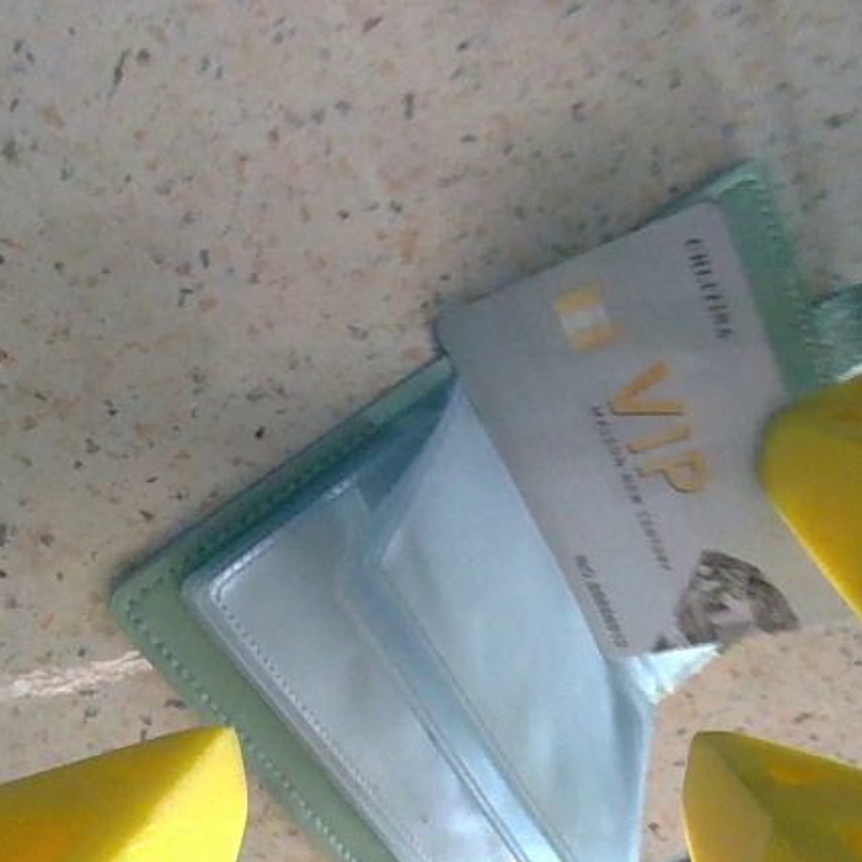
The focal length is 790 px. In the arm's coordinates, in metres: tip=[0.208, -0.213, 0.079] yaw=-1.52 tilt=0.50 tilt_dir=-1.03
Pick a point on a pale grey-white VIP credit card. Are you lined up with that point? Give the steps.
Pale grey-white VIP credit card: pixel (633, 463)
Going straight down, the gripper lands at: (382, 666)
Gap right in the picture ≈ 0.058 m
Gap up in the picture ≈ 0.022 m
Picture right, in the arm's axes = (cos(yaw), sin(yaw)) = (cos(-1.52), sin(-1.52)) = (0.051, -0.999)
Picture up, in the arm's axes = (-sin(yaw), cos(yaw)) = (0.999, 0.051)
Move = gap right × picture right + gap up × picture up = 0.058 × (0.051, -0.999) + 0.022 × (0.999, 0.051) = (0.025, -0.057) m
Target = tip + move = (0.208, -0.213) + (0.025, -0.057) = (0.233, -0.270) m
Distance to move = √(0.025² + (-0.057)²) = 0.062 m
Lined up (within 0.02 m)? 0.062 ≥ 0.02, so no
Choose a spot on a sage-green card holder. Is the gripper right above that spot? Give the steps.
Sage-green card holder: pixel (161, 603)
Going straight down, the gripper lands at: (382, 666)
Gap right in the picture ≈ -0.028 m
Gap up in the picture ≈ -0.001 m
Picture right, in the arm's axes = (cos(yaw), sin(yaw)) = (cos(-1.52), sin(-1.52)) = (0.051, -0.999)
Picture up, in the arm's axes = (-sin(yaw), cos(yaw)) = (0.999, 0.051)
Move = gap right × picture right + gap up × picture up = -0.028 × (0.051, -0.999) + (-0.001) × (0.999, 0.051) = (-0.002, 0.028) m
Target = tip + move = (0.208, -0.213) + (-0.002, 0.028) = (0.206, -0.185) m
Distance to move = √((-0.002)² + 0.028²) = 0.028 m
Lined up (within 0.02 m)? 0.028 ≥ 0.02, so no
